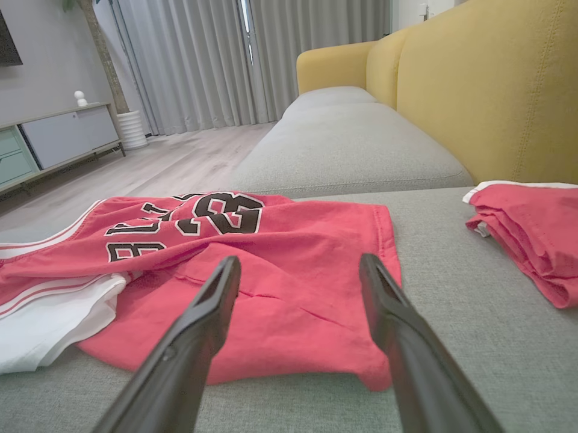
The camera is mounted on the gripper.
The spot at pixel (327,77) has a depth from the camera of 8.4 feet.
Subtracting the depth of the spot at pixel (233,368) from that of the spot at pixel (275,88) gives 10.9 feet.
As far as I can tell, the curtains near (198,60) are 11.4 feet from the camera.
